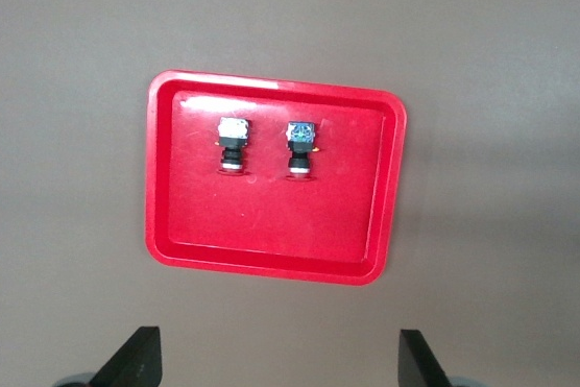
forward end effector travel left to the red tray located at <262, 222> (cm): 41.6
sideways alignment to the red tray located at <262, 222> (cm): left by 5.3
